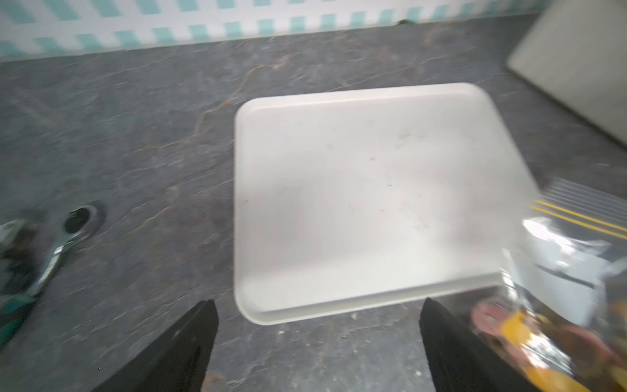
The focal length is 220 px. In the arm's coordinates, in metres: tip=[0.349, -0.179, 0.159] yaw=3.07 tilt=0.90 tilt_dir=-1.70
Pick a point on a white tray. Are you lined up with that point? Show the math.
White tray: at (386, 191)
Spot straight below the gripper: (307, 305)
Error right in the picture ≈ 0.099 m
Error up in the picture ≈ 0.122 m
Picture right, in the arm's axes = (cos(yaw), sin(yaw)) = (cos(3.07), sin(3.07)) = (-0.997, 0.072)
Picture up, in the arm's axes = (-sin(yaw), cos(yaw)) = (-0.072, -0.997)
Move = error right × picture right + error up × picture up = 0.099 × (-0.997, 0.072) + 0.122 × (-0.072, -0.997) = (-0.107, -0.115) m
New position = tip + move = (0.349, -0.179) + (-0.107, -0.115) = (0.242, -0.294) m
Length of the move = √((-0.107)² + (-0.115)²) = 0.157 m
Lined up (within 0.02 m)? 0.157 ≥ 0.02, so no
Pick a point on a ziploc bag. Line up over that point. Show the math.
Ziploc bag: at (554, 321)
Spot straight below the gripper: (307, 305)
Error right in the picture ≈ 0.202 m
Error up in the picture ≈ -0.013 m
Picture right, in the arm's axes = (cos(yaw), sin(yaw)) = (cos(3.07), sin(3.07)) = (-0.997, 0.072)
Picture up, in the arm's axes = (-sin(yaw), cos(yaw)) = (-0.072, -0.997)
Move = error right × picture right + error up × picture up = 0.202 × (-0.997, 0.072) + (-0.013) × (-0.072, -0.997) = (-0.200, 0.028) m
New position = tip + move = (0.349, -0.179) + (-0.200, 0.028) = (0.149, -0.151) m
Length of the move = √((-0.200)² + 0.028²) = 0.202 m
Lined up before the move (within 0.02 m)? 0.202 ≥ 0.02, so no
